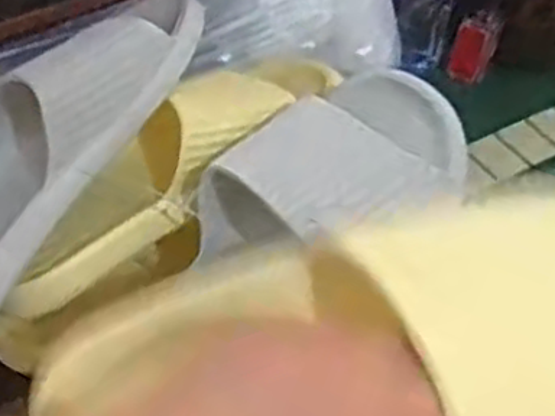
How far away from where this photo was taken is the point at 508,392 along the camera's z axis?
0.312m

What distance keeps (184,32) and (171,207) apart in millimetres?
107

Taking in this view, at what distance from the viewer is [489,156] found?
715 millimetres

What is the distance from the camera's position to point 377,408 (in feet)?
0.932

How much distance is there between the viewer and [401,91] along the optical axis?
533 millimetres

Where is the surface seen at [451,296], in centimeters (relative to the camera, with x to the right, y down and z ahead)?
(5.6, 2.9, 33.1)

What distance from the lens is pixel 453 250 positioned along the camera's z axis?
1.119 ft

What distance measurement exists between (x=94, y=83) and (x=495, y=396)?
11.50 inches

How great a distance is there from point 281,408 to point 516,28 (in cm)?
55.6

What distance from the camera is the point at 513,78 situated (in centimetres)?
78.7

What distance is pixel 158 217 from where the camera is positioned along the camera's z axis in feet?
1.760

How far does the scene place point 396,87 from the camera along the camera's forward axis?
53.5 centimetres

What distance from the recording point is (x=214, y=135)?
535 mm

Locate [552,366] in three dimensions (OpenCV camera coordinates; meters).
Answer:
(0.084, 0.048, 0.317)

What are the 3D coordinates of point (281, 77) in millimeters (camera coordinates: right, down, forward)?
(1, -90, 624)
